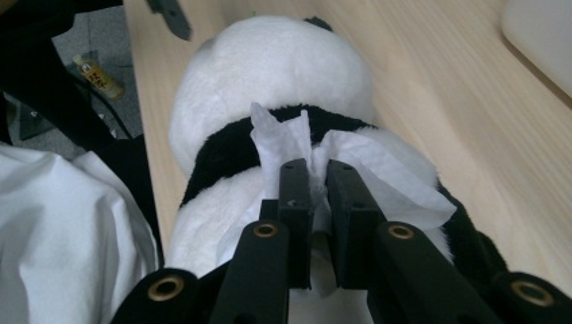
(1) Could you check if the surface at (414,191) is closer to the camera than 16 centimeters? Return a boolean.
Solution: True
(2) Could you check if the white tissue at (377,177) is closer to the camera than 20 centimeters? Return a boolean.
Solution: True
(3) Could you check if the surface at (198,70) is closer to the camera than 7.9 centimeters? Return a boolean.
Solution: False
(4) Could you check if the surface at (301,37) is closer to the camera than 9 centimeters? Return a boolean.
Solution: False
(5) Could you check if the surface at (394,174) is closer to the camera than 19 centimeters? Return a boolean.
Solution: True
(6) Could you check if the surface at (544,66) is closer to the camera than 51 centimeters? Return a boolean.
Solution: True
